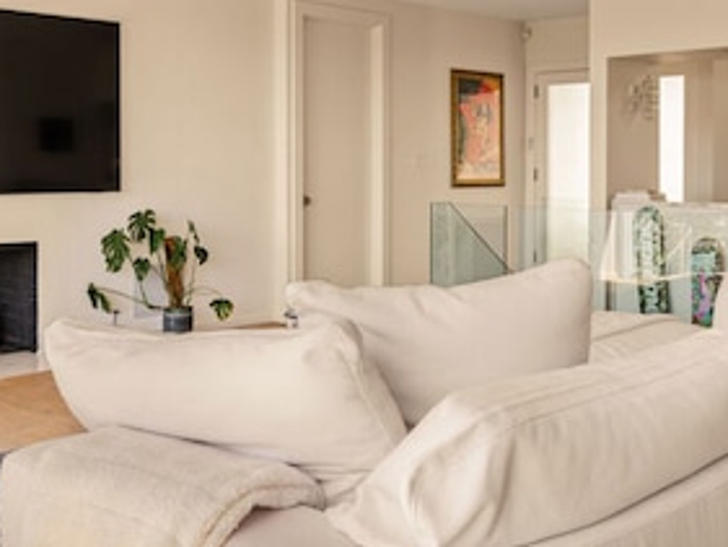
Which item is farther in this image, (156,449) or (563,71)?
(563,71)

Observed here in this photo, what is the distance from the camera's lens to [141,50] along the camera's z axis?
628 cm

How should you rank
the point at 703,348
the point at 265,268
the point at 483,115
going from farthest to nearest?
1. the point at 483,115
2. the point at 265,268
3. the point at 703,348

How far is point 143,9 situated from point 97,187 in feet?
3.92

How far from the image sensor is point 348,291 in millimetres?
1875

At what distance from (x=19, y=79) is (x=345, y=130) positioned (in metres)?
2.64

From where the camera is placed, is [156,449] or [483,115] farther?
[483,115]

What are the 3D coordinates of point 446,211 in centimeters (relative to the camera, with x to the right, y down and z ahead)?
(51, -39, 600)

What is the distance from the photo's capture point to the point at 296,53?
22.9ft

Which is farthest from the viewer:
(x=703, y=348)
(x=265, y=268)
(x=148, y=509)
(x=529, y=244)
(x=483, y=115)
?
(x=483, y=115)

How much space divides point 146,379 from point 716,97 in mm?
6365

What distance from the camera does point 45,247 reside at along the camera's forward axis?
5988mm

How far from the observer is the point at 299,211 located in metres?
7.13

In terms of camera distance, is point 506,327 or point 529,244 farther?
point 529,244

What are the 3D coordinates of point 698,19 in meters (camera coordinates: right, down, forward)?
(2.08, -1.58, 5.93)

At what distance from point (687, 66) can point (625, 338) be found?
3.75 meters

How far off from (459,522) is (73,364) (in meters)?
0.84

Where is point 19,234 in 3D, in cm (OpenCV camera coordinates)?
(-201, -24, 587)

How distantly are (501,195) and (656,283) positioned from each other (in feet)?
12.7

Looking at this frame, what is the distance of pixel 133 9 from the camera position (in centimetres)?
621

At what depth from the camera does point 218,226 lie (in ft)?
22.4

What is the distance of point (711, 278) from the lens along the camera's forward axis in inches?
192

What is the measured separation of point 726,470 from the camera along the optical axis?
1.78 m
